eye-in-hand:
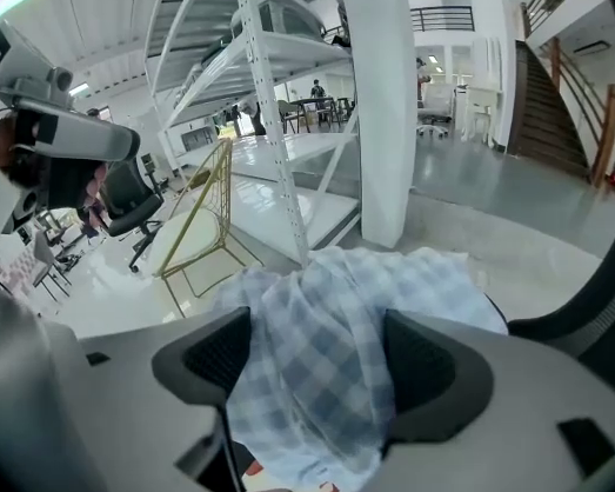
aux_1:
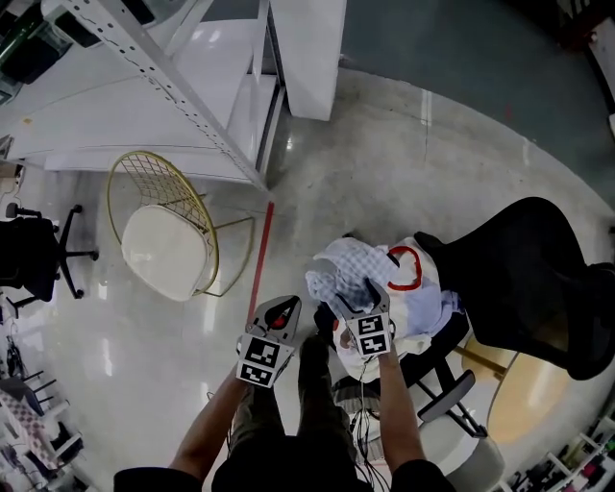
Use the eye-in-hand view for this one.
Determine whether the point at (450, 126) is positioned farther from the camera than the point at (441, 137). Yes
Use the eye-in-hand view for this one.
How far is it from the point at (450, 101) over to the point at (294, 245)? 3.02 m
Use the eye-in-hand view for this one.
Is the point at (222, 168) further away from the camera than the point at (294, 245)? No
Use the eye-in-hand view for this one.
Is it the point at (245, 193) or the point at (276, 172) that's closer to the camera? The point at (276, 172)
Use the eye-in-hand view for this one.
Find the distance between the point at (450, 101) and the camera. 1.62 m
